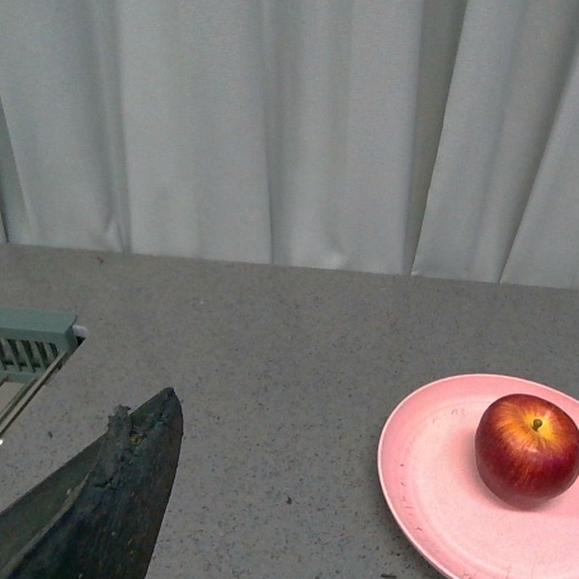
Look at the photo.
(1) gripper to the apple: go left or go right?
Solution: right
(2) What is the forward (approach-axis) distance from the jaw tips to the apple?
Solution: 0.19 m
(3) From the end effector's own viewpoint, up or down to point at the apple?
Solution: down
